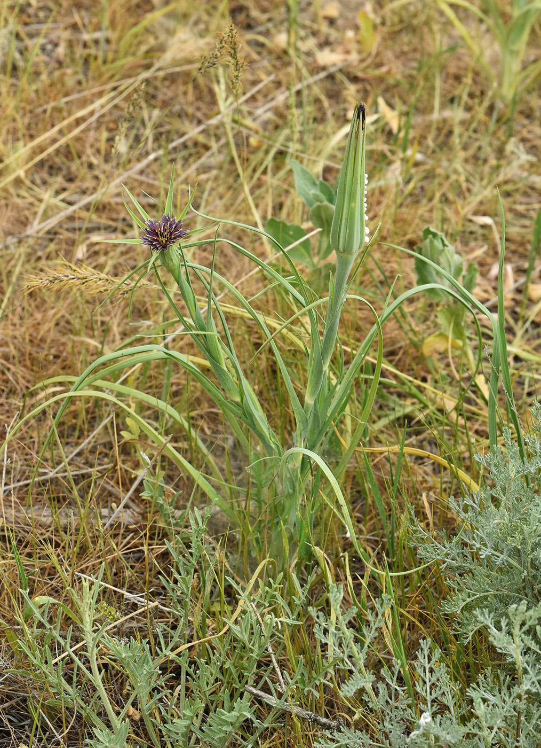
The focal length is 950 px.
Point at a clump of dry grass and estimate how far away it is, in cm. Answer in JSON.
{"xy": [80, 281], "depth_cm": 65.1}
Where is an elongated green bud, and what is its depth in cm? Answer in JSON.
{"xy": [351, 192], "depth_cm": 51.0}
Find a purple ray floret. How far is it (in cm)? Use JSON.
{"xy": [163, 233], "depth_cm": 54.2}
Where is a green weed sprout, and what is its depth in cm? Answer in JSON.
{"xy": [442, 295], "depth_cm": 80.7}
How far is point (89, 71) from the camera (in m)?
1.078
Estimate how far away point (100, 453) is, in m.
0.754
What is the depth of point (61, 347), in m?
0.825
